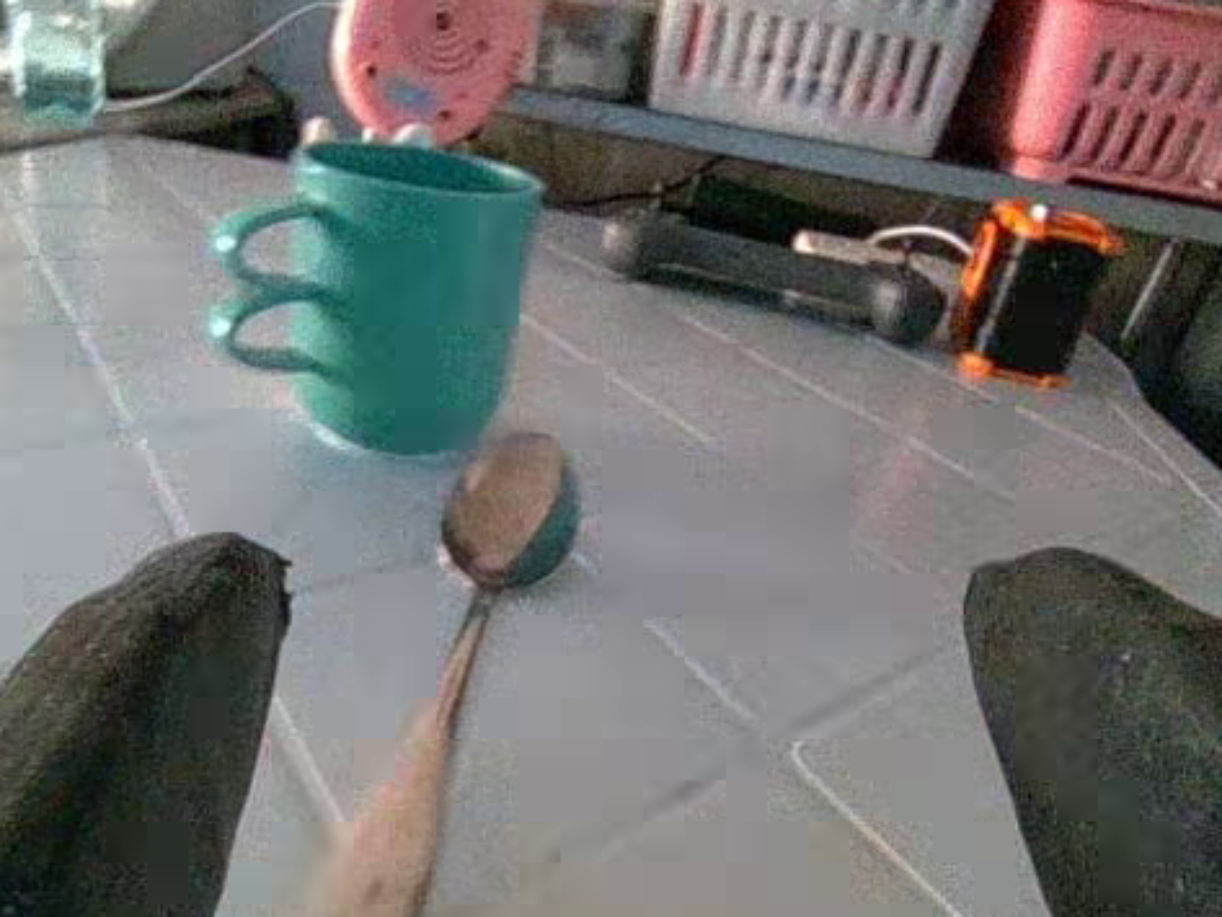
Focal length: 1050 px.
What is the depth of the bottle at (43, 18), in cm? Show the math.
Real size: about 6.8 cm
Endpoints: (7, 21), (100, 15)
Size in pixels = sqrt((100 - 7)^2 + (21 - 15)^2) = 93 px
Depth = focal length * real size / size in pixels = 1050 * 6.8 / 93 = 76.8 cm
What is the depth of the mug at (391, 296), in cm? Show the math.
Real size: about 9.3 cm
Endpoints: (225, 266), (517, 320)
Size in pixels = sqrt((517 - 225)^2 + (320 - 266)^2) = 297 px
Depth = focal length * real size / size in pixels = 1050 * 9.3 / 297 = 32.9 cm
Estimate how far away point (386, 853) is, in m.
0.20
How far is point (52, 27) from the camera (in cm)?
80.6
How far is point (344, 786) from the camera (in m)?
0.21
